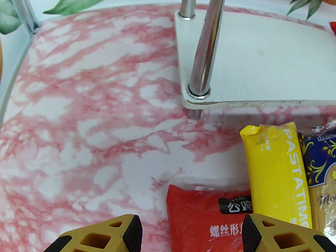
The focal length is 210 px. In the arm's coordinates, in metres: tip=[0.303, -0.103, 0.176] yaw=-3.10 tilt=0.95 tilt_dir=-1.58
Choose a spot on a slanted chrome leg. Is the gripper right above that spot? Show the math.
Slanted chrome leg: pixel (206, 40)
Spot straight below the gripper: (173, 219)
Offset right in the image ≈ 0.023 m
Offset up in the image ≈ 0.141 m
Image right, in the arm's axes = (cos(yaw), sin(yaw)) = (cos(-3.10), sin(-3.10)) = (-0.999, -0.042)
Image up, in the arm's axes = (-sin(yaw), cos(yaw)) = (0.042, -0.999)
Move = offset right × image right + offset up × image up = 0.023 × (-0.999, -0.042) + 0.141 × (0.042, -0.999) = (-0.017, -0.142) m
Target = tip + move = (0.303, -0.103) + (-0.017, -0.142) = (0.286, -0.245) m
Length of the move = √((-0.017)² + (-0.142)²) = 0.143 m
Lined up (within 0.02 m)? 0.143 ≥ 0.02, so no
